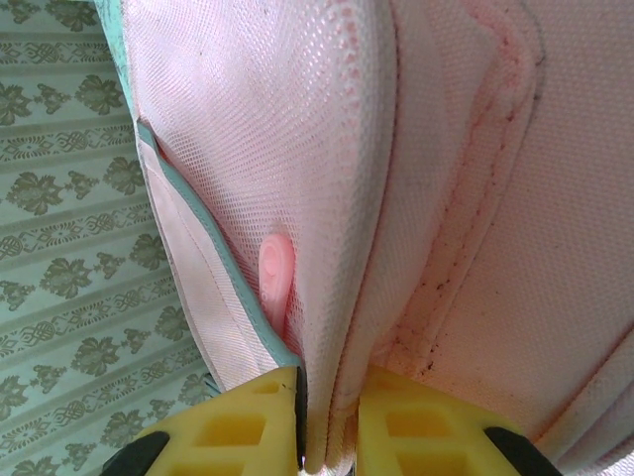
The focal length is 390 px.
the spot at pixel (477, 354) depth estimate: 0.09 meters
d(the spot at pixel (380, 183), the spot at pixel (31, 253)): 0.70 meters
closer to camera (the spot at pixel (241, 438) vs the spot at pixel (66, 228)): the spot at pixel (241, 438)
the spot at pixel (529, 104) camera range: 0.06 meters
